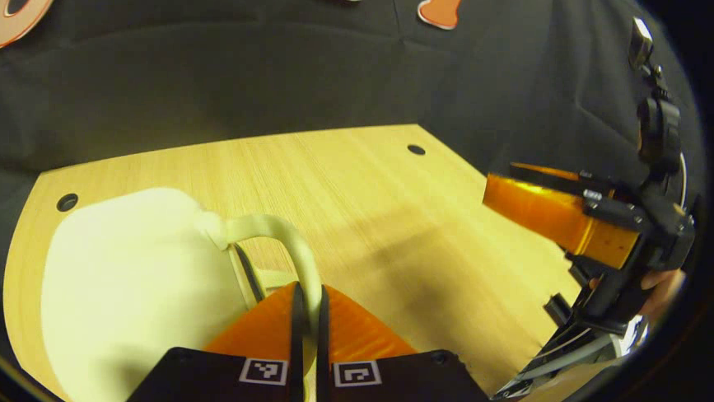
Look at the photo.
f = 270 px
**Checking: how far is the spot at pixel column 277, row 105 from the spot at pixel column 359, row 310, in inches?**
19.0 inches.

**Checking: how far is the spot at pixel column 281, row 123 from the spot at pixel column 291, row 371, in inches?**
21.2 inches.

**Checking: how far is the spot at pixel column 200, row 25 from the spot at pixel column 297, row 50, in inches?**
7.3 inches.

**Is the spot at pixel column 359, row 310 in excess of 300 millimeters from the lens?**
No.

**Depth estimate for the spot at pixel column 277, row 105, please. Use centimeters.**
47.8 centimeters.

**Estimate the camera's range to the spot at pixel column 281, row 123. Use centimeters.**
52.0 centimeters.

